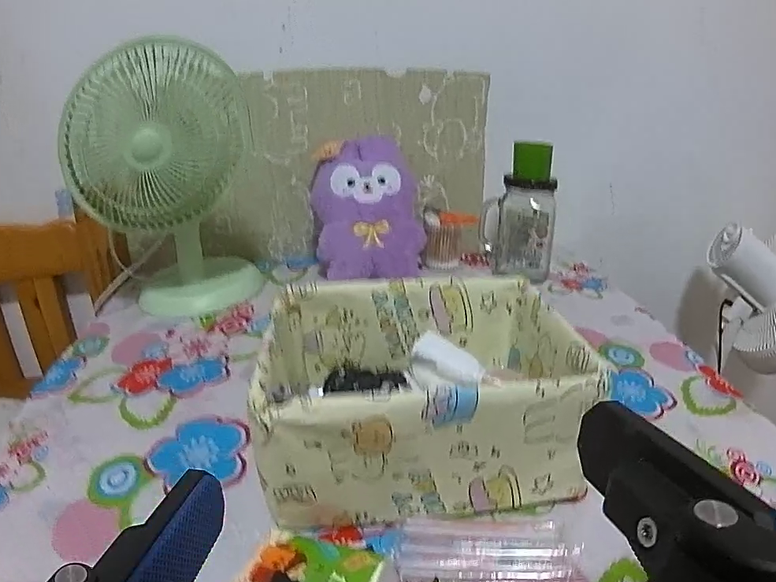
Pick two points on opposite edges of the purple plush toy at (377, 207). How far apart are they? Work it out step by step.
Real span ≈ 13.4 cm
Opposite edges: (313, 215), (416, 203)
Span in the image = sqrt((416 - 313)^2 + (215 - 203)^2) = 104 px
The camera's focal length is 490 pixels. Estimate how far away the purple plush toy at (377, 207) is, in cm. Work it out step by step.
Distance from the camera = focal length * real span / span in the image = 490 * 13.4 / 104 = 63.1 cm
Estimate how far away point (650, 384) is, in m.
0.42
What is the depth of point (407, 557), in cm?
23.8
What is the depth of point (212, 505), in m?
0.10
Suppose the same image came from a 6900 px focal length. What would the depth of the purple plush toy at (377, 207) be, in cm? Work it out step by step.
Distance from the camera = focal length * real span / span in the image = 6900 * 13.4 / 104 = 889.0 cm
